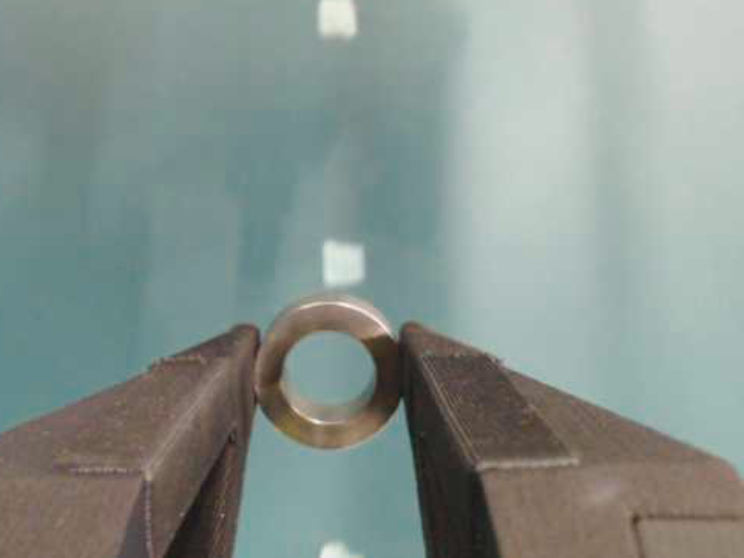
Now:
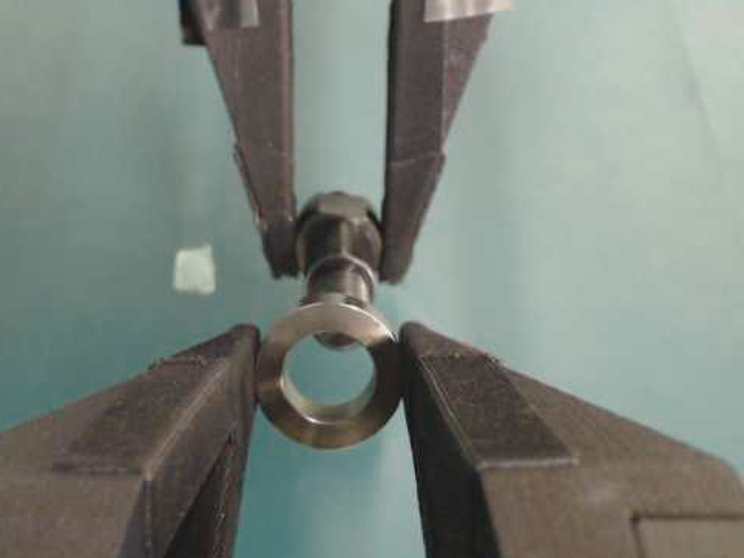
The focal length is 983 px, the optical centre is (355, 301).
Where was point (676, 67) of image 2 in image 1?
out of view
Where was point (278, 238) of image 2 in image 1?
moved
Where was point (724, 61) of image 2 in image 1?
out of view
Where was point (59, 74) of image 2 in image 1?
out of view
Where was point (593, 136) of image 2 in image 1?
out of view
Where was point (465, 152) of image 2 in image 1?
out of view
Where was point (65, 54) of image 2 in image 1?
out of view
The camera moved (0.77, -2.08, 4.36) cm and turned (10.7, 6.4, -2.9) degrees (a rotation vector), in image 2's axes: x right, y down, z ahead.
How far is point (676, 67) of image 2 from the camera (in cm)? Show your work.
Match in image 1: out of view, so can't triangulate
Depth by eye ≈ 37.8 cm
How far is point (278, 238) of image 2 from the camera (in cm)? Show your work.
Match in image 1: it moved, so can't triangulate
Depth by eye ≈ 16.4 cm
